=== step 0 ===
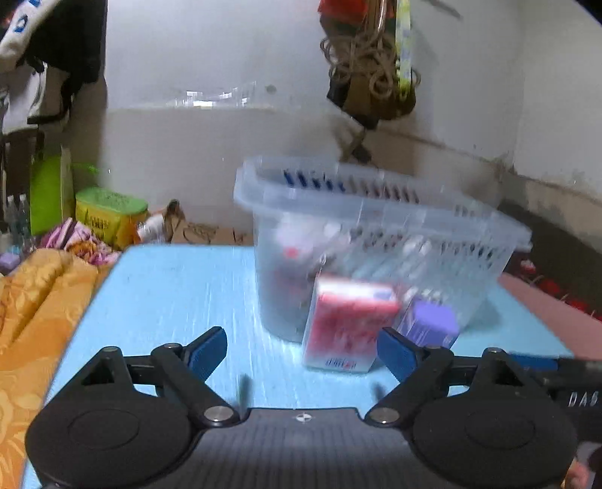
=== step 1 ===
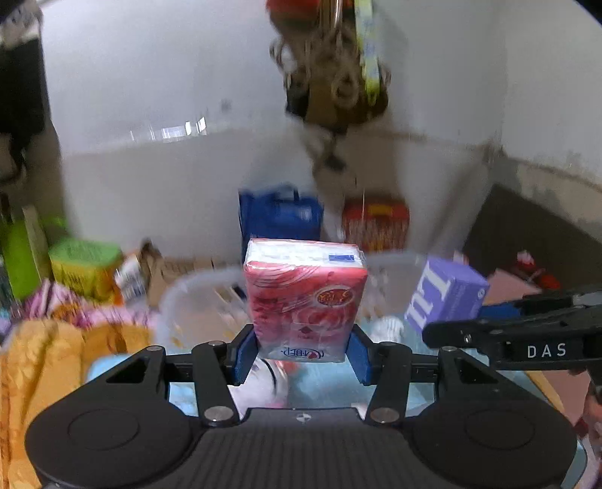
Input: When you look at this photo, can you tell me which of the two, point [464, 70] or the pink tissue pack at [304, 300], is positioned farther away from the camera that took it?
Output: Point [464, 70] is the farther one.
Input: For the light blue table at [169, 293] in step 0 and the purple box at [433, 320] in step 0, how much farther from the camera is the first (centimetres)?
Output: I'd say 6.9 cm.
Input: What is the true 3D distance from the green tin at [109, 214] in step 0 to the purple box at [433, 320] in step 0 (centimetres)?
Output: It's about 94.7 cm.
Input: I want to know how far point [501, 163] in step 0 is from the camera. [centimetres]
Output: Depth: 103.6 cm.
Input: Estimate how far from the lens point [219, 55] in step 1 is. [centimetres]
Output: Approximately 64.2 cm.
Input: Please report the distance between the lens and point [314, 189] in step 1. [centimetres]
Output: The camera is 93.9 cm from point [314, 189] in step 1.
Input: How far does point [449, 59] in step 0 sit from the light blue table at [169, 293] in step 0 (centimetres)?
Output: Approximately 126.8 cm.
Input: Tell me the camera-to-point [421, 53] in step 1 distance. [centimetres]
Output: About 72.9 cm from the camera.
